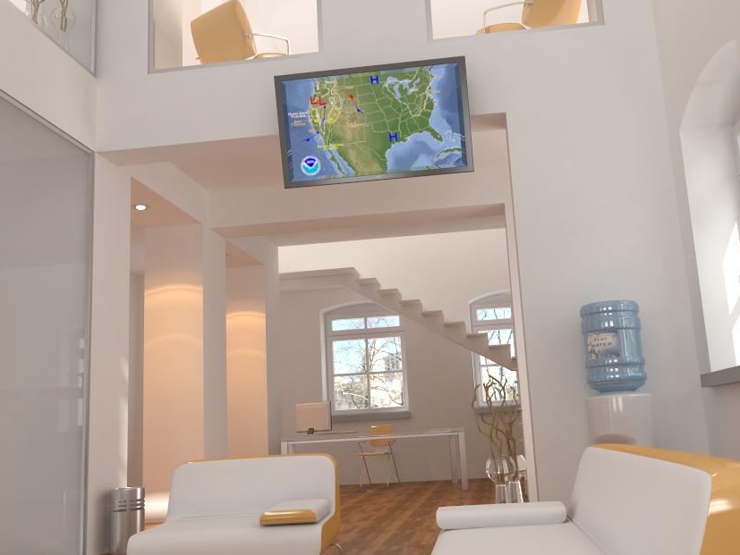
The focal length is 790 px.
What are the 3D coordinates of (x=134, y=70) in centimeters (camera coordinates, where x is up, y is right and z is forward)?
(163, -184, 628)

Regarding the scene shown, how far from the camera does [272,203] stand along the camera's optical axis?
8.52 metres

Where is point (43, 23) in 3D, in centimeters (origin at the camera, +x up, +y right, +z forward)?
(178, -228, 564)

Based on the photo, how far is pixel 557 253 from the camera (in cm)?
549

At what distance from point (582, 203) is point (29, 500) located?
162 inches

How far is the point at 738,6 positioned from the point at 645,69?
5.86ft

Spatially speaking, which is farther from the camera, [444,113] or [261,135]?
[261,135]

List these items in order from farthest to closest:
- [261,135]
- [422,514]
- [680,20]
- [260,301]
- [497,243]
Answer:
1. [497,243]
2. [260,301]
3. [422,514]
4. [261,135]
5. [680,20]

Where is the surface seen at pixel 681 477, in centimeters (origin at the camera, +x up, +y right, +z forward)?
(-46, 71, 178)

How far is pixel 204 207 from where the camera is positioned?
848 cm

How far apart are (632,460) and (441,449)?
9.47 meters

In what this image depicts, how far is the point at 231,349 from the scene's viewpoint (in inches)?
410

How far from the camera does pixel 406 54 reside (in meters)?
5.94

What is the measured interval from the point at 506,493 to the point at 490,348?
5.81m

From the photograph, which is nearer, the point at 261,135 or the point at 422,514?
the point at 261,135

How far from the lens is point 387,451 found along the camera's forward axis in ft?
36.8

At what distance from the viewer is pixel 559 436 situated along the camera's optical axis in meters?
5.27

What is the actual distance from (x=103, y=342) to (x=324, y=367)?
643 centimetres

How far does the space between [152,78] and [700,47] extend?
4.01 m

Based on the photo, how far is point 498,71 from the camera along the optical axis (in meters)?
5.80

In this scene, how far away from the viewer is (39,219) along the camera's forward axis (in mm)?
5413

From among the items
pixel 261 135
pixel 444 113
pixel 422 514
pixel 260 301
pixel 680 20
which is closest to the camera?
pixel 680 20

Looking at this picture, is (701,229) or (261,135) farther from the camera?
(261,135)
